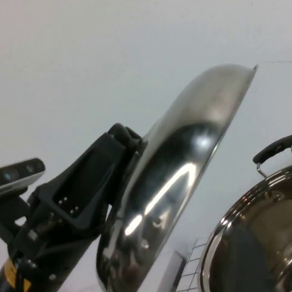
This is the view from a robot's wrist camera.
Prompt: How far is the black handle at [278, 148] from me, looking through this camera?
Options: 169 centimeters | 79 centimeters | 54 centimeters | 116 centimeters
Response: 54 centimeters

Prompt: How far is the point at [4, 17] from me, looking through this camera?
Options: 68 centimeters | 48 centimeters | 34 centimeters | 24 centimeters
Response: 68 centimeters

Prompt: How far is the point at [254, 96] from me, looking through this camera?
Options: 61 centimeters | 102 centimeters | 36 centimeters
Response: 61 centimeters

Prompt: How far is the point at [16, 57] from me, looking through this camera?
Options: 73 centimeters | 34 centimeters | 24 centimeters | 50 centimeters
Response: 73 centimeters

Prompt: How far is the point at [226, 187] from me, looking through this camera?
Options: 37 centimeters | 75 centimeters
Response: 75 centimeters

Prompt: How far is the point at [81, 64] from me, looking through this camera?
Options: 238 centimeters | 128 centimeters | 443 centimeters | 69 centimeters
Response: 69 centimeters

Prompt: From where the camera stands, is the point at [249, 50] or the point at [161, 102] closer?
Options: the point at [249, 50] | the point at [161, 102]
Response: the point at [249, 50]

